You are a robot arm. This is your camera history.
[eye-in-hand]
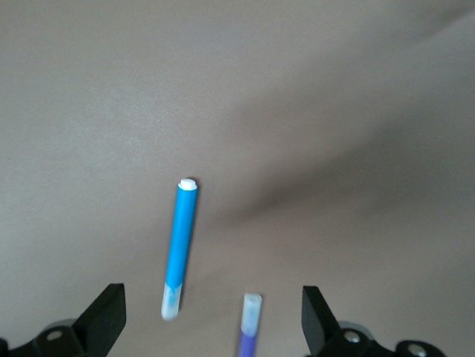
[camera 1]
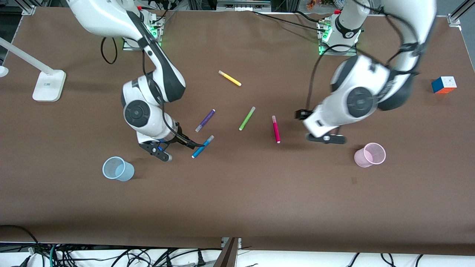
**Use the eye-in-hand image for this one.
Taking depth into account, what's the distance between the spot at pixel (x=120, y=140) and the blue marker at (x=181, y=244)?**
about 0.101m

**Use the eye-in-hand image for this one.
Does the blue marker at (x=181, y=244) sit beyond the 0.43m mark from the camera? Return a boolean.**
false

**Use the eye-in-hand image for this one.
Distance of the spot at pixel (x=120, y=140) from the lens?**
about 0.247m

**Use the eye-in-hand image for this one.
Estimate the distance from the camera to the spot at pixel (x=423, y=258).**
about 0.258m

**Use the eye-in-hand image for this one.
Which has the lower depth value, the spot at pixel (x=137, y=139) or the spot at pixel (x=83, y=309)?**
the spot at pixel (x=137, y=139)

